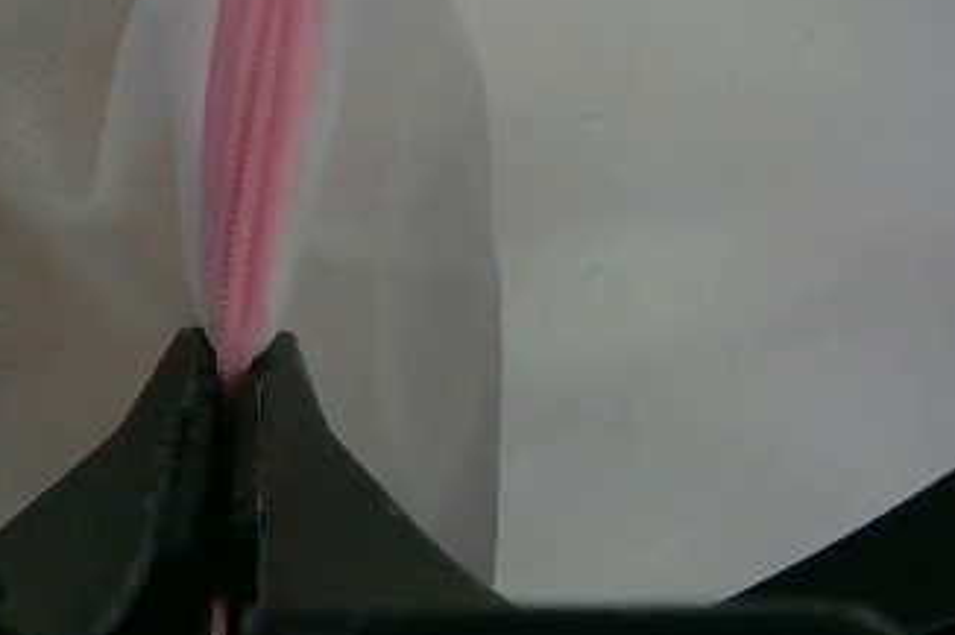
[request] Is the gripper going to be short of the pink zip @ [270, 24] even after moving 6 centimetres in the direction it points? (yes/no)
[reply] No.
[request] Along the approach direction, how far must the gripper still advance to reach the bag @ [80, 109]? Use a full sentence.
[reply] Depth-wise, along the approach, the bag @ [80, 109] lies in front of the fingers by 111 millimetres.
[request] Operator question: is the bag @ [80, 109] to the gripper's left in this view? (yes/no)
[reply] Yes.
